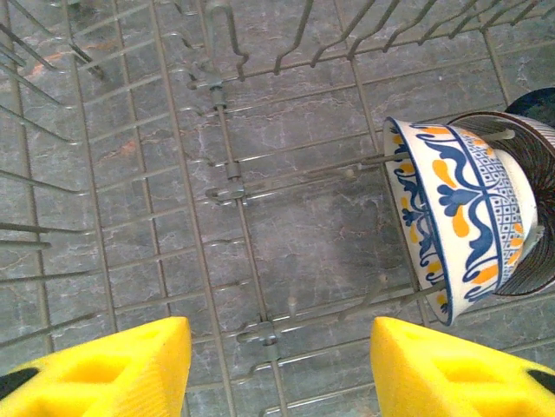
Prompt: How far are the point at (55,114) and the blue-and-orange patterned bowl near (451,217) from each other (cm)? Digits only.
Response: 31.9

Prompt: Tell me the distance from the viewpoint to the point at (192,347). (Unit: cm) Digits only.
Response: 26.2

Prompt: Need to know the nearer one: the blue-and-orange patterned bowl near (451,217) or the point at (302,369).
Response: blue-and-orange patterned bowl near (451,217)

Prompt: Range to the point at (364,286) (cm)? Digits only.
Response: 27.0

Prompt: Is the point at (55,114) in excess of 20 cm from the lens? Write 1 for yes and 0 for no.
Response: 1

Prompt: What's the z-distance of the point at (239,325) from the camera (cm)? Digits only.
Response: 26.5

